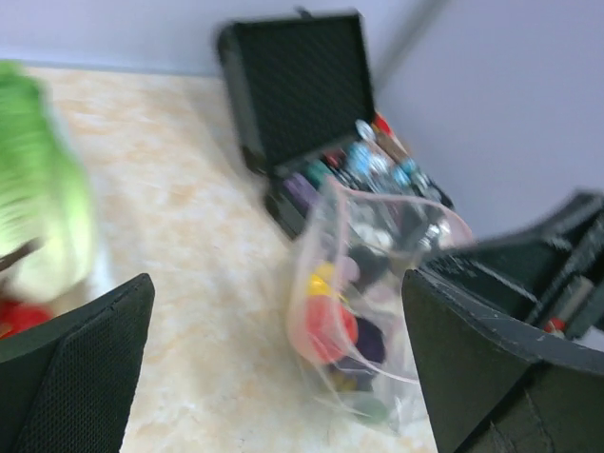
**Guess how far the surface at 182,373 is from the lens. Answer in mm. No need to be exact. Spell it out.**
four hundred thirty-eight millimetres

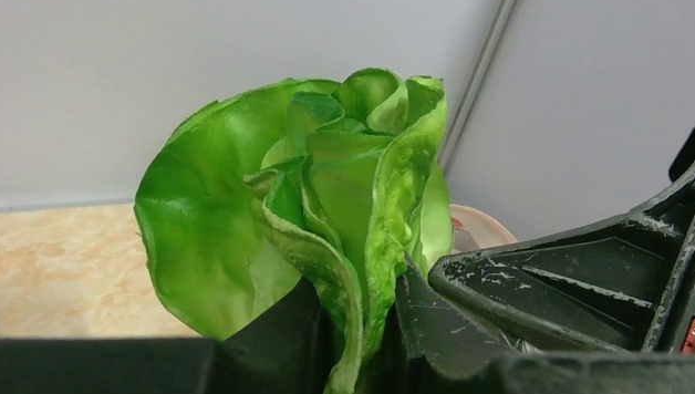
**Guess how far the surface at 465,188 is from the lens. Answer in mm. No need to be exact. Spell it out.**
nine hundred fifty-seven millimetres

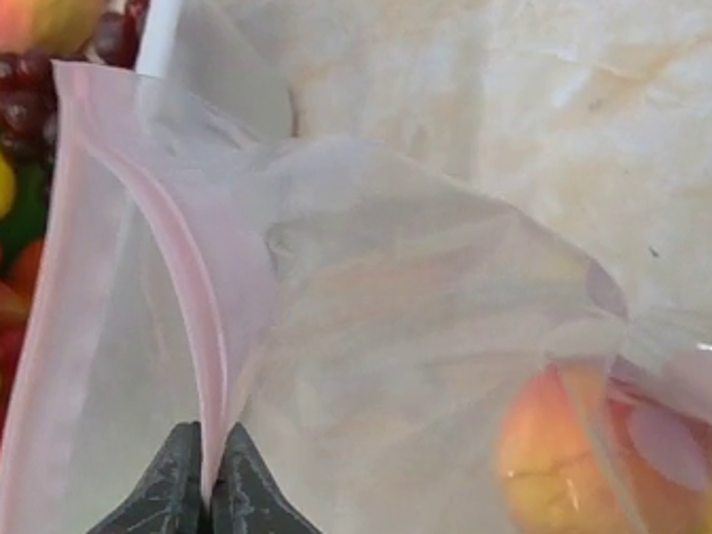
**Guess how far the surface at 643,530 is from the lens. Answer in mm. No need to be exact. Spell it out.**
three hundred four millimetres

